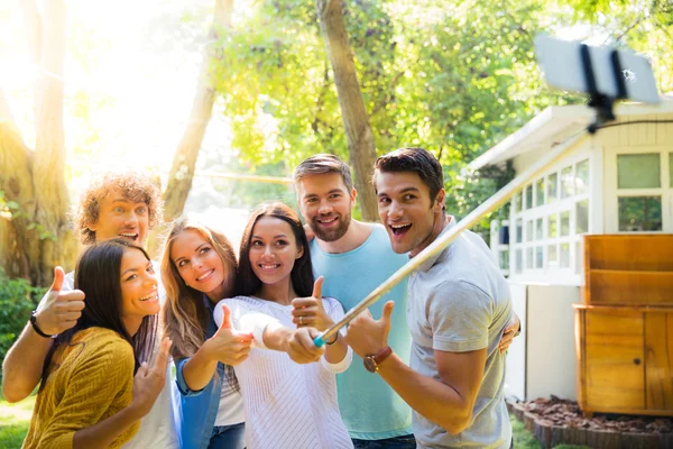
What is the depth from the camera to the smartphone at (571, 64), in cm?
157.7
